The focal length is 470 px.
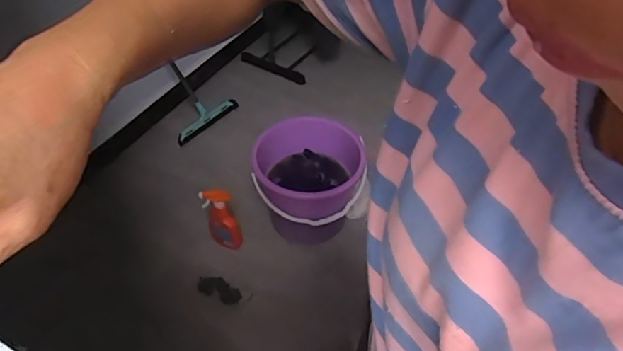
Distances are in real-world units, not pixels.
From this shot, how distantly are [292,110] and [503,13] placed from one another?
1780 millimetres

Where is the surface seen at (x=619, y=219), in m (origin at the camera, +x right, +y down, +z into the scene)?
(0.099, 0.014, 0.150)

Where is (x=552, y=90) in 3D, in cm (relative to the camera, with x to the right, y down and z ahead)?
(9.4, -3.3, 18.1)

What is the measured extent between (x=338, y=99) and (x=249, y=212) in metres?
0.66

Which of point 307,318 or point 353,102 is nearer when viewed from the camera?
point 307,318

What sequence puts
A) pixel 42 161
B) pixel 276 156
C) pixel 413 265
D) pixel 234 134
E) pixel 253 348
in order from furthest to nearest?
pixel 234 134, pixel 276 156, pixel 253 348, pixel 413 265, pixel 42 161

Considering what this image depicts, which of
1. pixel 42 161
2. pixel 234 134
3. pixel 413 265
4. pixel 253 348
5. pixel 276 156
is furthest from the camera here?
pixel 234 134

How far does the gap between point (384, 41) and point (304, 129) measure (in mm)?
1130

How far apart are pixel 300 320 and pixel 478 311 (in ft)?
3.93

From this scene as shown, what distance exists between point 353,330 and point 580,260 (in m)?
1.24

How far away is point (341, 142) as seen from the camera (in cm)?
140.9

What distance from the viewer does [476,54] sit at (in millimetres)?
218

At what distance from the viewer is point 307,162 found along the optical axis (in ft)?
5.06

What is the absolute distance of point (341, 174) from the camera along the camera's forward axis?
148.5 cm

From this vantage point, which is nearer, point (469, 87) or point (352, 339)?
point (469, 87)

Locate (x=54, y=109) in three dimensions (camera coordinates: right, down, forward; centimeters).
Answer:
(-10.3, -2.6, 18.6)

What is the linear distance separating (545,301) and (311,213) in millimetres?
1156

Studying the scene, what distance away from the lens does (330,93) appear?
200.5cm

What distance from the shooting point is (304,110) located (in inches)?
78.85

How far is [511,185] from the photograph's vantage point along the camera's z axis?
0.19 m

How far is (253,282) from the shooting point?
1.39m

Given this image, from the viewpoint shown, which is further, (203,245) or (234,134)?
(234,134)

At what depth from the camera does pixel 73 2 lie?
1.32 meters
